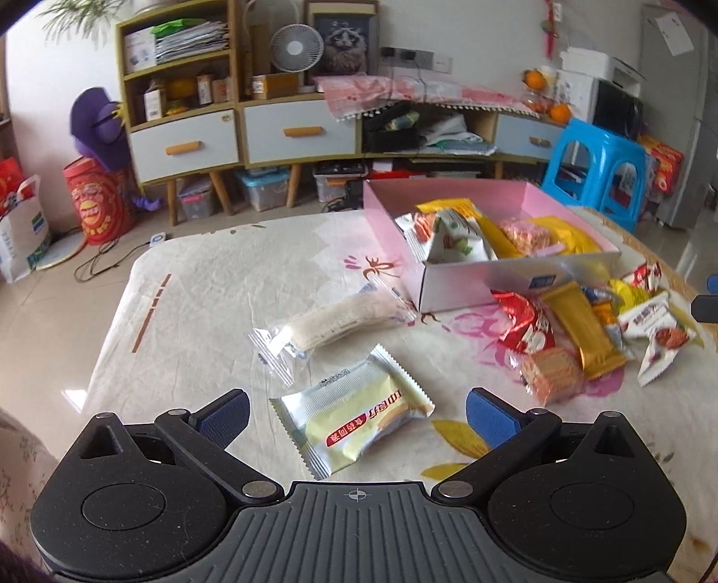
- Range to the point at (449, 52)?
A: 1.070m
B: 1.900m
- A
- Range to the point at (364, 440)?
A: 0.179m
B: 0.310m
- A
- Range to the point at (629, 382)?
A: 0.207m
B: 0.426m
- A
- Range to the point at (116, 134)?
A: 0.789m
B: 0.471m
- A
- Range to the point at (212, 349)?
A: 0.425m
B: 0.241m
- B
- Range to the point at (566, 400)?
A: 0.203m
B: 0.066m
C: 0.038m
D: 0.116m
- A
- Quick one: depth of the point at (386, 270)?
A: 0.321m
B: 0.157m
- A
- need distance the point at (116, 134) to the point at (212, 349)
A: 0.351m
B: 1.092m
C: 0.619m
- B
